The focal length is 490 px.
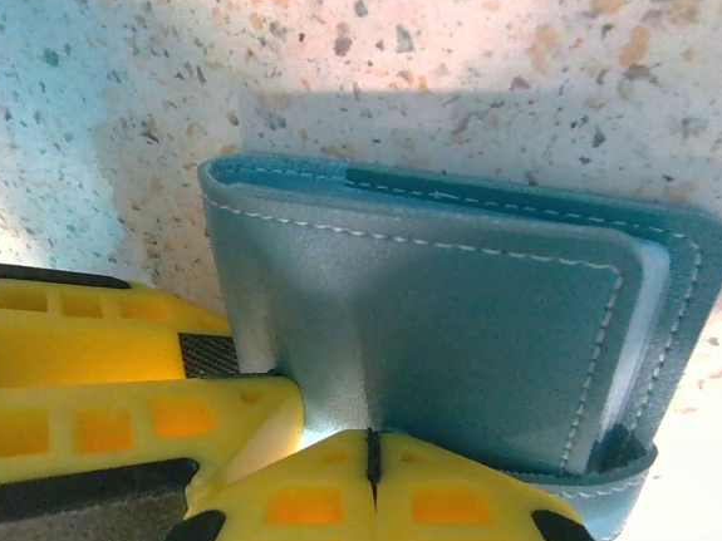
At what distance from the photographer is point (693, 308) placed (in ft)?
0.228

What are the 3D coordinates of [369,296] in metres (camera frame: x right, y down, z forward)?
(0.001, 0.004, 0.076)

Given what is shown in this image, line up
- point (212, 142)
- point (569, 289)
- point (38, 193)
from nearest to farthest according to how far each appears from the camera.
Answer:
point (569, 289)
point (212, 142)
point (38, 193)

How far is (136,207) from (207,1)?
50 mm

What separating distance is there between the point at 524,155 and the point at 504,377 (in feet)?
0.111

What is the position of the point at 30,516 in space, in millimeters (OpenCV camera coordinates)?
(-37, 28, 55)

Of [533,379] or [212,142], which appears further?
[212,142]

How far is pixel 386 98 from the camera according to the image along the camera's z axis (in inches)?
3.04

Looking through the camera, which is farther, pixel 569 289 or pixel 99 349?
pixel 99 349

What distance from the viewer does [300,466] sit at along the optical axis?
0.075 meters

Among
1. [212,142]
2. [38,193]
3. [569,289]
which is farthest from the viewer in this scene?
[38,193]

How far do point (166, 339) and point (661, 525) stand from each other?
11.2cm

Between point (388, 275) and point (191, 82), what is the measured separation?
2.03 inches

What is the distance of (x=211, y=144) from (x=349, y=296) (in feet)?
0.139

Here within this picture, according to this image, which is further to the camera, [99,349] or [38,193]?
[38,193]

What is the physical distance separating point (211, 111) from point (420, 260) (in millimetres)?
50

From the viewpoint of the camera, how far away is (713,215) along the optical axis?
66 mm

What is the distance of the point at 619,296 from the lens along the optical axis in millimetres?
63

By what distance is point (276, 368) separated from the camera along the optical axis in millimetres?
96

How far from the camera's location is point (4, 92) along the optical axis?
4.22 inches

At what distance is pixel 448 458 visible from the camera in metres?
0.076

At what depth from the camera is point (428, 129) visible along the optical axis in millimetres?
77

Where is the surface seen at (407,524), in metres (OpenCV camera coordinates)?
(0.006, 0.031, 0.060)
